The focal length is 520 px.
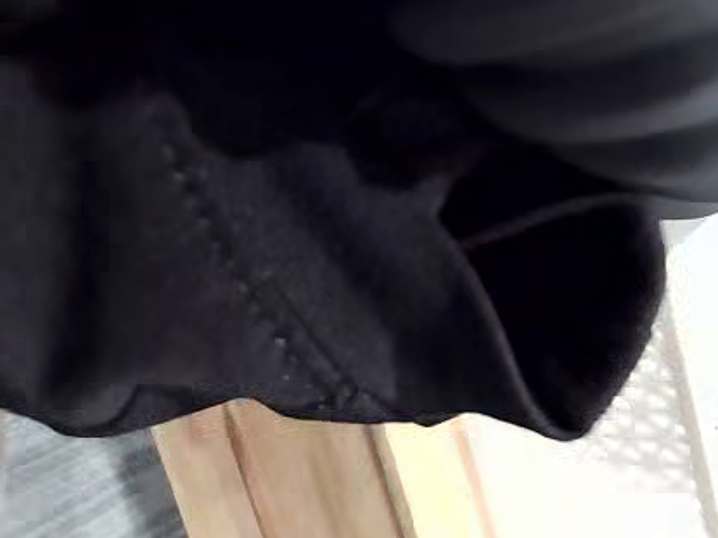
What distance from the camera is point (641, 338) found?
0.072 metres

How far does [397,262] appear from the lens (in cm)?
6.8

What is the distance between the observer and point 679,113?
0.051 metres

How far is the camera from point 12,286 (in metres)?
0.068

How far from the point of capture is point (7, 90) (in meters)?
0.066

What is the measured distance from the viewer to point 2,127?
2.60 inches

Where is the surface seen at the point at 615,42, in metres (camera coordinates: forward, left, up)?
(0.046, -0.023, 0.020)

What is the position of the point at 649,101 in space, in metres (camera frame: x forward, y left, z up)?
(0.050, -0.028, 0.016)

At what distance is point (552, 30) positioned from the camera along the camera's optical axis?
0.151 feet

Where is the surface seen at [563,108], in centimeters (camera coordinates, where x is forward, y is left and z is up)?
(5.5, -2.2, 1.7)

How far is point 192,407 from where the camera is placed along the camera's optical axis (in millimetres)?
84

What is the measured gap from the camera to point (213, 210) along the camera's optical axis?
0.067 meters
